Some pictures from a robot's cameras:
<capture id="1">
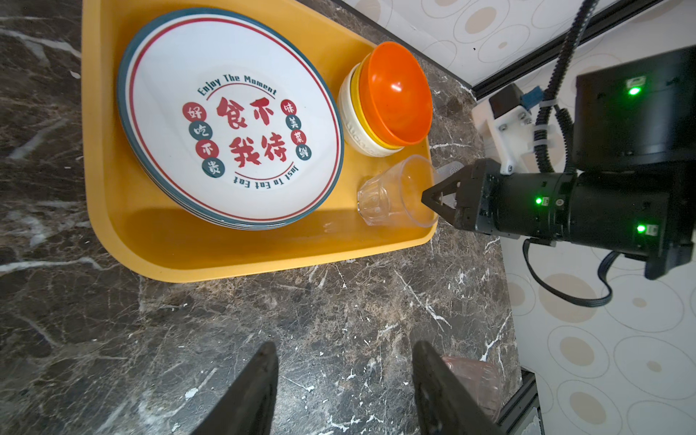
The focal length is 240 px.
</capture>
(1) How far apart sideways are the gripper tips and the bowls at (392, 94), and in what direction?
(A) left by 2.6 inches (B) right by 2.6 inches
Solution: B
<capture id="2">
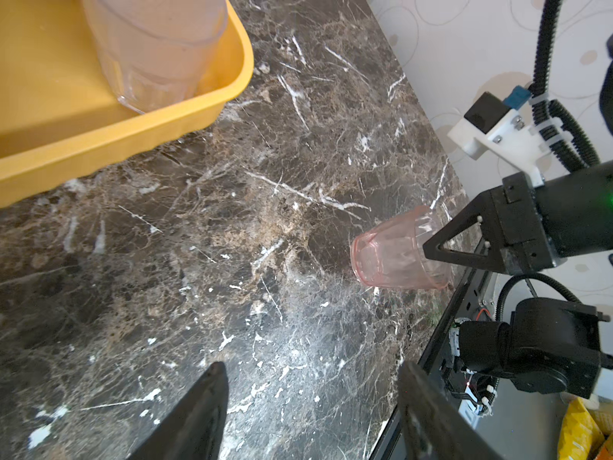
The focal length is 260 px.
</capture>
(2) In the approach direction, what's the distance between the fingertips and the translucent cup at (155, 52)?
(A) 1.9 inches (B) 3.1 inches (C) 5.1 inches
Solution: C
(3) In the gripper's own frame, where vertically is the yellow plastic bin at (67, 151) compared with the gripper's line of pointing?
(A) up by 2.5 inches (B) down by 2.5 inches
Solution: A
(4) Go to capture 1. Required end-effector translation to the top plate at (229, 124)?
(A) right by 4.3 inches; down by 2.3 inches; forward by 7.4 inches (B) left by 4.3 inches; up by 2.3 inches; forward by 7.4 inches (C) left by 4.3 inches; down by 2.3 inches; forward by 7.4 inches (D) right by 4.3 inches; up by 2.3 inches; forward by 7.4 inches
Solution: B
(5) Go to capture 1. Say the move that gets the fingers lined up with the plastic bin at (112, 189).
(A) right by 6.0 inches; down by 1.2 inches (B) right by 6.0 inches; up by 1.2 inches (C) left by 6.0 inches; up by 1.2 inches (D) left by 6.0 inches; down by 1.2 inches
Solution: C
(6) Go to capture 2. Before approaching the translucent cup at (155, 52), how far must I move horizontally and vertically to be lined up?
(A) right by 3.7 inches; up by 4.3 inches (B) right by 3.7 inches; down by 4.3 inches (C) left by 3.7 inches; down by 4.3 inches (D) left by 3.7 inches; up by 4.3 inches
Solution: D
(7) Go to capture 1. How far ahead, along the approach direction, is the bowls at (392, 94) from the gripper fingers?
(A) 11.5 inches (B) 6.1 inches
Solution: A
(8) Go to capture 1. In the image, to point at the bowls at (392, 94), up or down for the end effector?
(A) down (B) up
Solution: B
